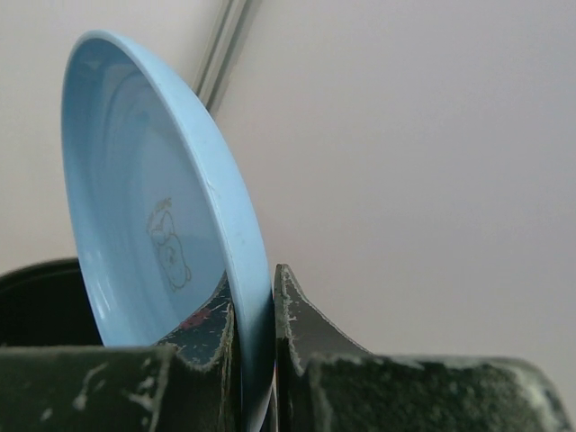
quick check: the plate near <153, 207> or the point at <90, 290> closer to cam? the plate near <153, 207>
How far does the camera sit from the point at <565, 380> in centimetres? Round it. around 29 cm
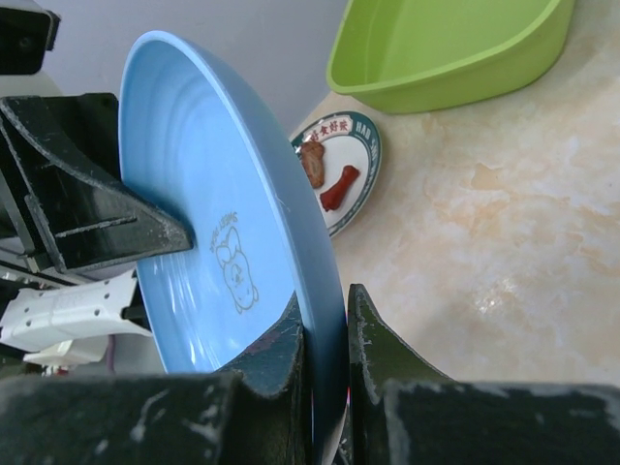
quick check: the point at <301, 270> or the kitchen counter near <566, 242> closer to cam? the point at <301, 270>
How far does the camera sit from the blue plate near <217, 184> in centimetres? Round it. around 19 cm
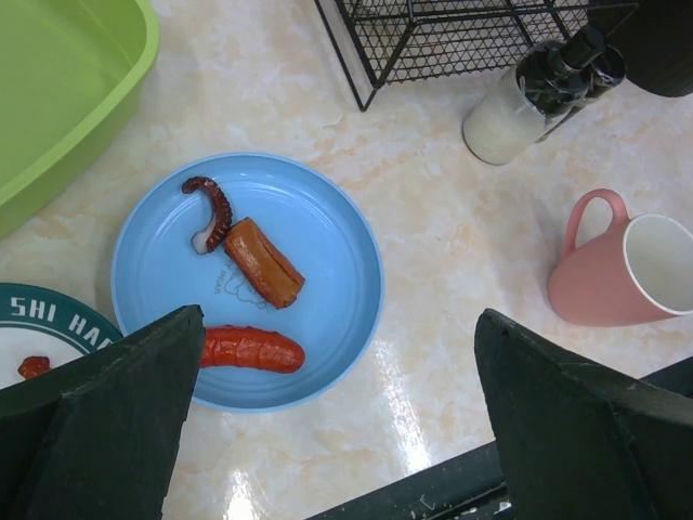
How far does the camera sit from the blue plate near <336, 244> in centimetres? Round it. around 39 cm
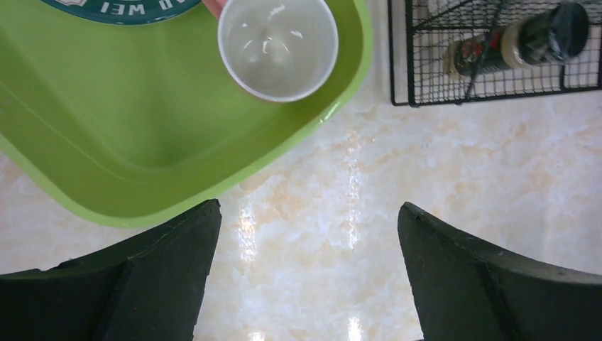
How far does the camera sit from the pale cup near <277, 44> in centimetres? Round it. around 30 cm
